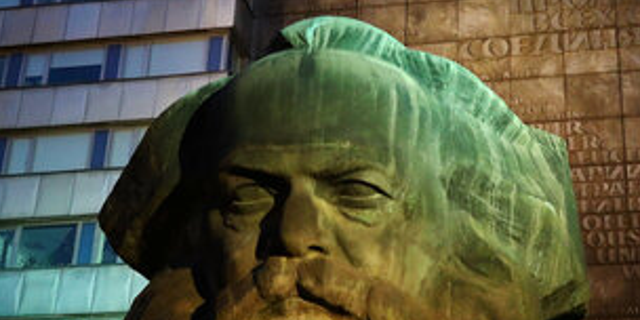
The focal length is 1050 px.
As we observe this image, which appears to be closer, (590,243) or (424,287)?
(424,287)

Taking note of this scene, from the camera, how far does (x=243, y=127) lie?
4.67 metres

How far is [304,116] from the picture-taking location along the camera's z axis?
461 centimetres

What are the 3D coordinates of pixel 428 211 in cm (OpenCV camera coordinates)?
(49, 24, 474)

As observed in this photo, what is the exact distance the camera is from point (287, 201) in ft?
14.9

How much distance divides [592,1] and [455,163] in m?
18.9

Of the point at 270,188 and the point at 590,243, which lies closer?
the point at 270,188

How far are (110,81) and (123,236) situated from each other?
831 inches

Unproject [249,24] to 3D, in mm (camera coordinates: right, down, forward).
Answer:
(-1724, -3328, 25979)

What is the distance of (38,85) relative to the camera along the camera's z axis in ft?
87.3

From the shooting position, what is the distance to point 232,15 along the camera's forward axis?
25184 millimetres

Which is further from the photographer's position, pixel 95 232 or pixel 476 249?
pixel 95 232

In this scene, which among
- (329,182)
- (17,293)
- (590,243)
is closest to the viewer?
(329,182)

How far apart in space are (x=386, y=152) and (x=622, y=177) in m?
17.2

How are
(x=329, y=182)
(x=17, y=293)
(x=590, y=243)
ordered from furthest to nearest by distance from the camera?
1. (x=17, y=293)
2. (x=590, y=243)
3. (x=329, y=182)

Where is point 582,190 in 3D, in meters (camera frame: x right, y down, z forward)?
(5.31, 0.62, 20.96)

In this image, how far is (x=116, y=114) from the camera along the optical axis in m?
25.5

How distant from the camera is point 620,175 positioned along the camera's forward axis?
20869 millimetres

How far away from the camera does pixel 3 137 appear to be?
26.3 meters

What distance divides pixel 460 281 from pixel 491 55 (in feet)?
61.2

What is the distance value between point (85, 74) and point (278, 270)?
22.9 metres

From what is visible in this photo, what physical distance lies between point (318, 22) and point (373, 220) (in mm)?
1403

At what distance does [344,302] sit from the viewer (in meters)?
4.39
